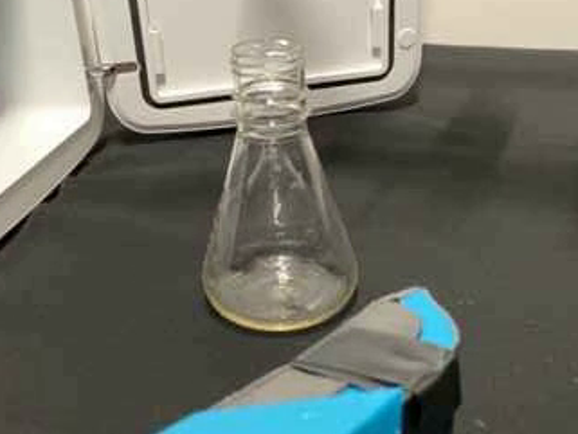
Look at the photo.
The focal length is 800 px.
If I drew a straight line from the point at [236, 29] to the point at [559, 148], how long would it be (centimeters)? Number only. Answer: 27
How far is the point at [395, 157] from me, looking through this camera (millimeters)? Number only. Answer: 601
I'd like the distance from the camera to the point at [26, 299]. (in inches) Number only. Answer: 17
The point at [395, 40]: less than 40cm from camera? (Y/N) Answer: N
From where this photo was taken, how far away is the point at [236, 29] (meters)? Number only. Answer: 0.64
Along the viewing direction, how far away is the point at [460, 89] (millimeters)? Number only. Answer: 743
